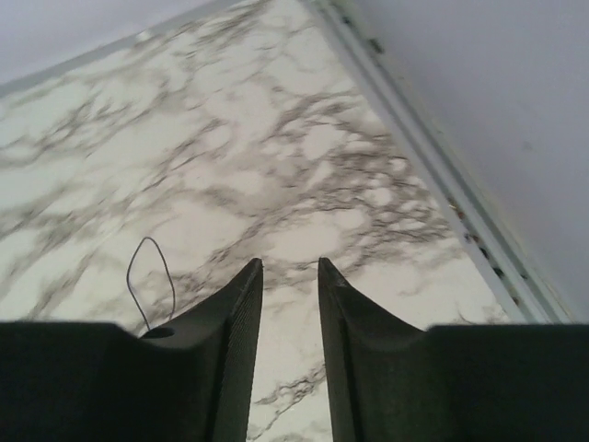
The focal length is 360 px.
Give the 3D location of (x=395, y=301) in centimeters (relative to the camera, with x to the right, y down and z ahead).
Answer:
(10.0, 7.9, 36.4)

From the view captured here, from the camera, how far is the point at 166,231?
0.41 metres

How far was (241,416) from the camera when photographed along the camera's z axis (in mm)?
89

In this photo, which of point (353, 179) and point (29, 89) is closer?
point (353, 179)

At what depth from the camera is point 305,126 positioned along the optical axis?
0.44 meters

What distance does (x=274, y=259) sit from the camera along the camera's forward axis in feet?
1.27

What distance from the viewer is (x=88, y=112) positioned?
0.47 m

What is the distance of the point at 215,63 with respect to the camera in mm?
481

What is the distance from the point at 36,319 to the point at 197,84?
0.33 m

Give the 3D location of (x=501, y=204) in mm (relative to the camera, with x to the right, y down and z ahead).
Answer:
(243, -21, 426)

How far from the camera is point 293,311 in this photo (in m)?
0.37

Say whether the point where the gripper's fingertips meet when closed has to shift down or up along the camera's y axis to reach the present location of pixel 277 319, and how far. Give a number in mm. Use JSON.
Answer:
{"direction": "down", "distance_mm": 79}

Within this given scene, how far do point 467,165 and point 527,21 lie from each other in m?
0.18

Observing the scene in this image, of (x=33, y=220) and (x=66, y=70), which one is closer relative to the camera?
(x=33, y=220)

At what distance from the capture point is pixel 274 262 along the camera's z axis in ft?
1.26

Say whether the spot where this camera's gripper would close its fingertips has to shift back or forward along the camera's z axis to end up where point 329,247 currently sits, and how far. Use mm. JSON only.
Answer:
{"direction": "forward", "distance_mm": 238}

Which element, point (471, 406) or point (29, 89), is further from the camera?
point (29, 89)

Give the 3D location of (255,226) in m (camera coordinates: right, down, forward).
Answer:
(-0.045, 0.004, 0.400)

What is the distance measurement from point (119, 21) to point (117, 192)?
0.27 meters

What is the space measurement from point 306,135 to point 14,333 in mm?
420

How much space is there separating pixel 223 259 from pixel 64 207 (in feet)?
0.67

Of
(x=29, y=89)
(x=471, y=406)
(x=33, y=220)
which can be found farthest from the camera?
(x=29, y=89)

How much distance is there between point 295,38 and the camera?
1.597ft

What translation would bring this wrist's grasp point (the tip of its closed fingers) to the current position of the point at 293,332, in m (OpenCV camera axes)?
(0.002, 0.092, 0.211)

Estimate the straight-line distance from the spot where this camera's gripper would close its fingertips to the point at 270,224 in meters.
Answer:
0.25

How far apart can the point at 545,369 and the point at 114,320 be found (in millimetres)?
414

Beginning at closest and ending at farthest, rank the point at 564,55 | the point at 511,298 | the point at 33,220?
the point at 564,55, the point at 511,298, the point at 33,220
